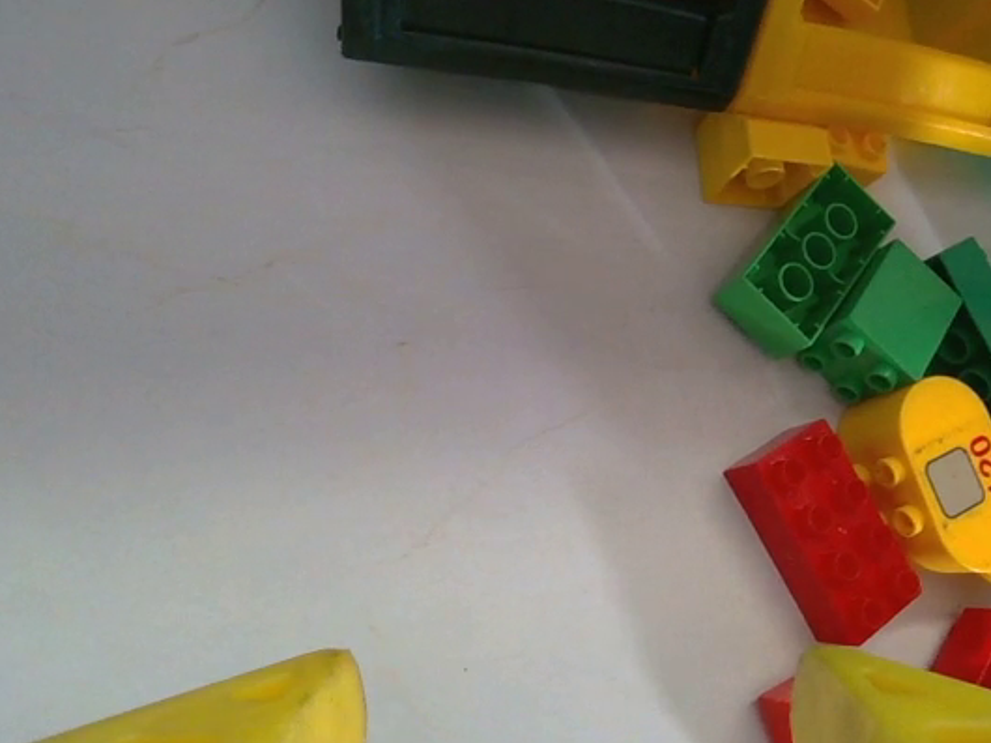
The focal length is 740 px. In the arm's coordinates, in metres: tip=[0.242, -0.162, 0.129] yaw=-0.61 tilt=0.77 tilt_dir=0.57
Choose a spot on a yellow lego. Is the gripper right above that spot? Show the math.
Yellow lego: at (924, 446)
Spot straight below the gripper: (429, 644)
Error right in the picture: about 0.145 m
Error up in the picture: about 0.056 m
Picture right, in the arm's axes = (cos(yaw), sin(yaw)) = (cos(-0.61), sin(-0.61)) = (0.820, -0.573)
Picture up, in the arm's axes = (-sin(yaw), cos(yaw)) = (0.573, 0.820)
Move = error right * picture right + error up * picture up = 0.145 * (0.820, -0.573) + 0.056 * (0.573, 0.820) = (0.151, -0.037) m
New position = tip + move = (0.242, -0.162) + (0.151, -0.037) = (0.393, -0.199) m
Length of the move = sqrt(0.151^2 + (-0.037)^2) = 0.155 m
Lined up (within 0.02 m)? 0.155 >= 0.02, so no
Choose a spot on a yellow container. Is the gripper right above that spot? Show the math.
Yellow container: at (969, 19)
Spot straight below the gripper: (429, 644)
Error right in the picture: about 0.192 m
Error up in the picture: about 0.227 m
Picture right, in the arm's axes = (cos(yaw), sin(yaw)) = (cos(-0.61), sin(-0.61)) = (0.820, -0.573)
Picture up, in the arm's axes = (-sin(yaw), cos(yaw)) = (0.573, 0.820)
Move = error right * picture right + error up * picture up = 0.192 * (0.820, -0.573) + 0.227 * (0.573, 0.820) = (0.288, 0.076) m
New position = tip + move = (0.242, -0.162) + (0.288, 0.076) = (0.530, -0.086) m
Length of the move = sqrt(0.288^2 + 0.076^2) = 0.298 m
Lined up (within 0.02 m)? 0.298 >= 0.02, so no
